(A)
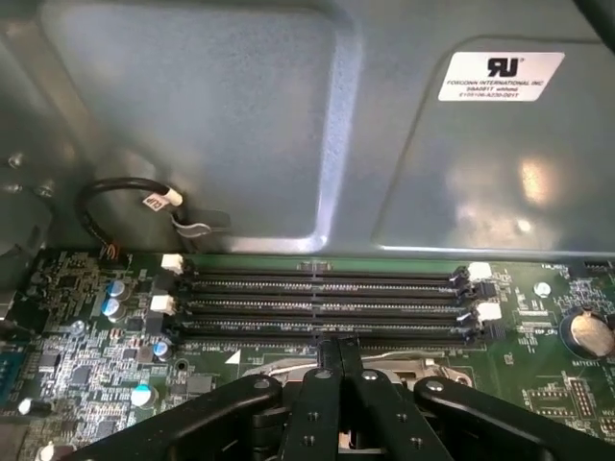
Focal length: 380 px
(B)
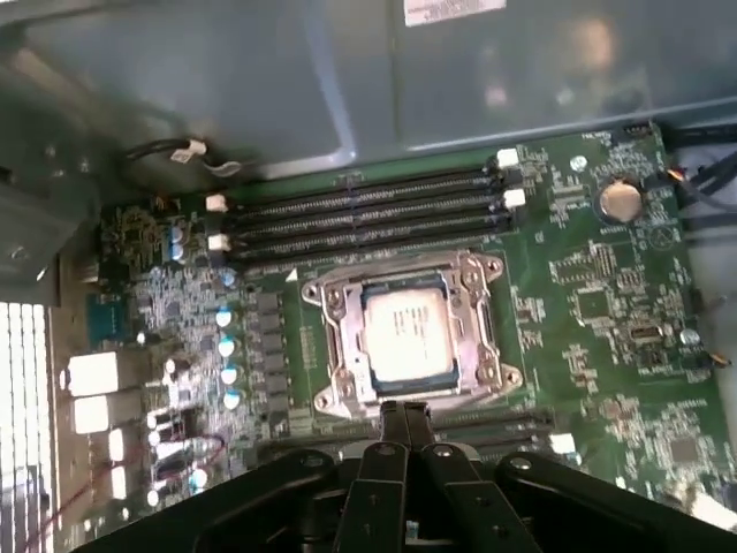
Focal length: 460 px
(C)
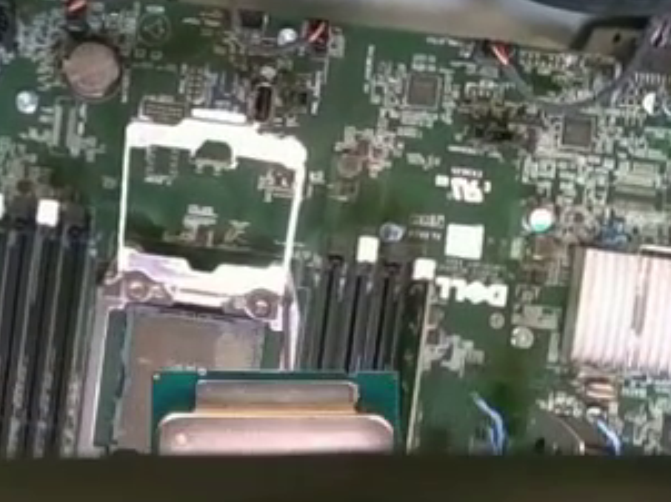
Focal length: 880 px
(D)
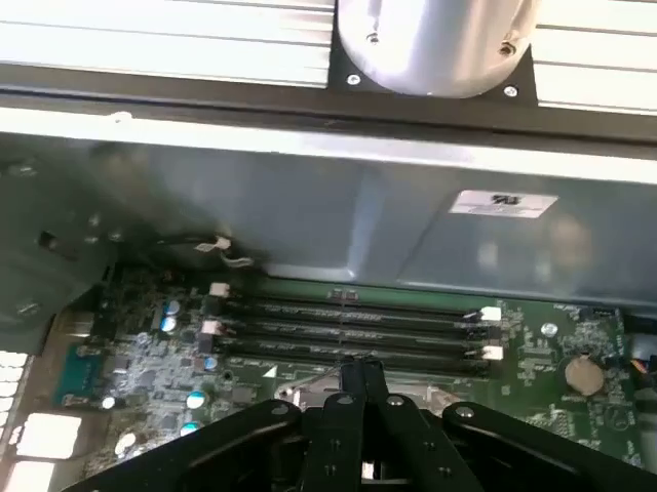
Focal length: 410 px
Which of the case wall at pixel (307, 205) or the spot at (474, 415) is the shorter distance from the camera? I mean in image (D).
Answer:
The spot at (474, 415).
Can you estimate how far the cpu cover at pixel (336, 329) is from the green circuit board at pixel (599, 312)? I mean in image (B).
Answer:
13.1 cm.
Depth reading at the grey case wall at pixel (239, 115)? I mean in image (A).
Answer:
12.4 cm.
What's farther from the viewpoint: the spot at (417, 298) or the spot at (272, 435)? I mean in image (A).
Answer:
The spot at (417, 298).
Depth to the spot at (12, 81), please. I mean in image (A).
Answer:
10.8 cm.
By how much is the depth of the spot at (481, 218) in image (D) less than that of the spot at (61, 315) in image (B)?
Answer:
7.1 cm.
